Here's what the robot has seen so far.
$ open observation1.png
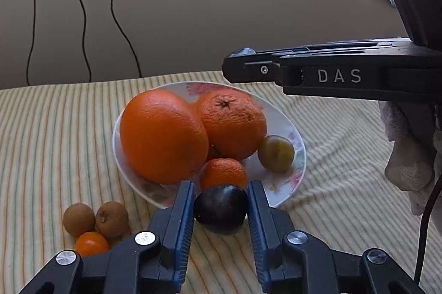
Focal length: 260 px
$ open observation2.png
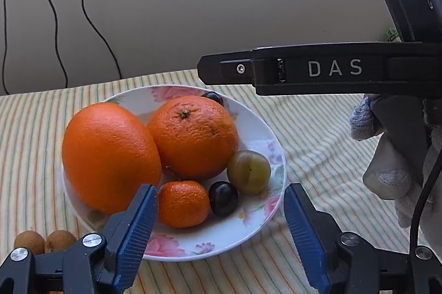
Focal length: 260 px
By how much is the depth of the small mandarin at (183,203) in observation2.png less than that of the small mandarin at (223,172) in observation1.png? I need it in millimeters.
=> 38 mm.
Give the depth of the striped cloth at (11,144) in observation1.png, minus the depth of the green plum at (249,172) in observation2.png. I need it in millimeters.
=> 29 mm.
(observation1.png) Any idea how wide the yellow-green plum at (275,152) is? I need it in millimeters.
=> Roughly 32 mm.
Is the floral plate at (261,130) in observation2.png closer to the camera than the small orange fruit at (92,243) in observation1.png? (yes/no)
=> No.
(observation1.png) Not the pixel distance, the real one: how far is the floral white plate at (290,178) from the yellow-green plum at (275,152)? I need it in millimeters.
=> Roughly 27 mm.
